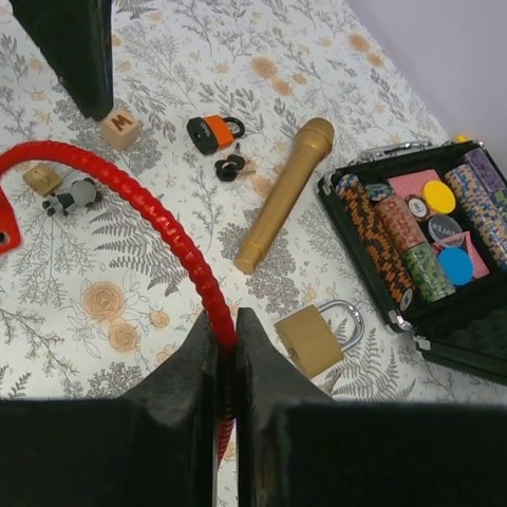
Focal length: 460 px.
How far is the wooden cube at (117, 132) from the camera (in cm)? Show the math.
True span ≈ 3.8 cm
Edges: (109, 142), (132, 116)
Span in pixels = √((132 − 109)² + (142 − 116)²) = 35 px
Distance = focal length × true span / span in pixels = 460 × 3.8 / 35 = 49.9 cm
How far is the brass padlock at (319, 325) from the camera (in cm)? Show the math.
True span ≈ 6.3 cm
Edges: (310, 307), (338, 360)
Span in pixels = √((338 − 310)² + (360 − 307)²) = 60 px
Distance = focal length × true span / span in pixels = 460 × 6.3 / 60 = 48.3 cm
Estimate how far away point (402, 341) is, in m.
0.531
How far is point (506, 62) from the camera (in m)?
0.615
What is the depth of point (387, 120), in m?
0.682
